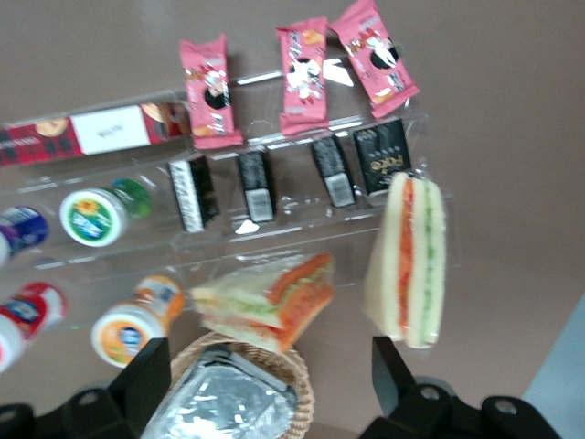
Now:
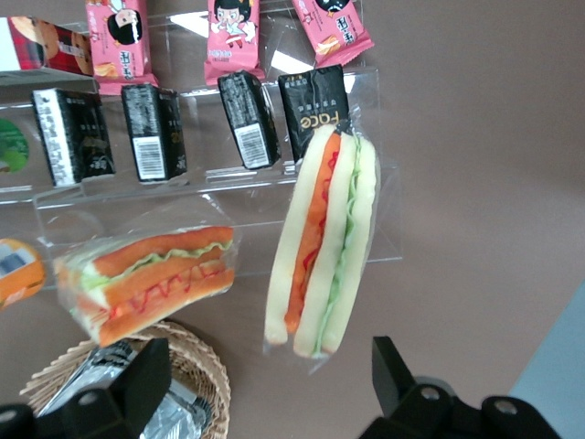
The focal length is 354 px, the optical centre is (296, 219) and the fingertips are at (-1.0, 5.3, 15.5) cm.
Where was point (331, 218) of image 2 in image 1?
[416, 247]
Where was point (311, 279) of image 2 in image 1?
[410, 294]
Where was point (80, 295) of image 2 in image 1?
[238, 317]
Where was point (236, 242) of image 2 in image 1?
[332, 265]
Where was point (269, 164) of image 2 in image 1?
[353, 202]
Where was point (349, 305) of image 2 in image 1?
[439, 309]
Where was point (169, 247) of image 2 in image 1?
[298, 277]
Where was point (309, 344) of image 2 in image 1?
[417, 339]
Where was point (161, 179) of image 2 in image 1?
[269, 221]
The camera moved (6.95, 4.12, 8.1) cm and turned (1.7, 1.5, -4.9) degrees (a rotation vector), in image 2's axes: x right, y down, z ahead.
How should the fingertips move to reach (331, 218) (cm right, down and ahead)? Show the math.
In image 1: (416, 247)
Lens distortion: small
With the camera's turn undone = (416, 247) rotated by (-1.7, -1.5, 4.9) degrees = (403, 267)
Disparity in x = 403 − 331 = 72 px
Pixels from centre = 403 − 296 = 107 px
Depth = (focal length × move right − pixels from centre × move ahead) ÷ disparity = (354 × 6.95 − 107 × 8.1) ÷ 72 = (2460.3 − 866.7) ÷ 72 = 1593.6 ÷ 72 = 22.1 cm
Right of the camera = (x − centre x) × depth ÷ focal length = (331 − 296) × 22.1 ÷ 354 = 2.2 cm
Down from the camera = (y − centre y) × depth ÷ focal length = (218 − 219) × 22.1 ÷ 354 = -0.1 cm
Offset = (right, down, depth) − fingertips = (2.2, -0.1, 22.1) − (-1.0, 5.3, 15.5) = (3.2, -5.4, 6.6) cm
Between the fingers? no
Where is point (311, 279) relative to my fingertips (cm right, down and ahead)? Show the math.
In image 1: (410, 294)
Lens distortion: small
With the camera's turn undone = (410, 294) rotated by (-1.7, -1.5, 4.9) degrees = (393, 313)
Disparity in x = 393 − 311 = 82 px
Pixels from centre = 393 − 296 = 97 px
Depth = (focal length × move right − pixels from centre × move ahead) ÷ disparity = (354 × 6.95 − 97 × 8.1) ÷ 82 = (2460.3 − 785.7) ÷ 82 = 1674.6 ÷ 82 = 20.4 cm
Right of the camera = (x − centre x) × depth ÷ focal length = (311 − 296) × 20.4 ÷ 354 = 0.9 cm
Down from the camera = (y − centre y) × depth ÷ focal length = (279 − 219) × 20.4 ÷ 354 = 3.5 cm
Offset = (right, down, depth) − fingertips = (0.9, 3.5, 20.4) − (-1.0, 5.3, 15.5) = (1.9, -1.8, 4.9) cm
Between the fingers? no
